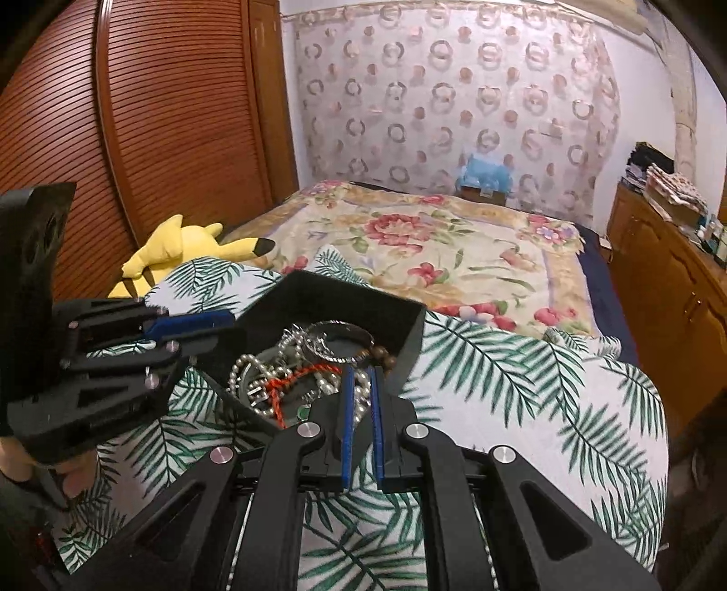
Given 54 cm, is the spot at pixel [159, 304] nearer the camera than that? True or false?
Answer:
True.
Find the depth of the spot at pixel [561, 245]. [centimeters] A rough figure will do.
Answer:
91 cm.
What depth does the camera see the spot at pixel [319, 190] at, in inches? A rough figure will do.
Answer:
52 in.
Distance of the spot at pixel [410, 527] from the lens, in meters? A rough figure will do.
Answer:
0.13 m.
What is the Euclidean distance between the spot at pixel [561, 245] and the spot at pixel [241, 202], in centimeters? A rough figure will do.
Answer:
140 cm.
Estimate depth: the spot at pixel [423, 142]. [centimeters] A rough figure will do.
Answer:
167 cm.
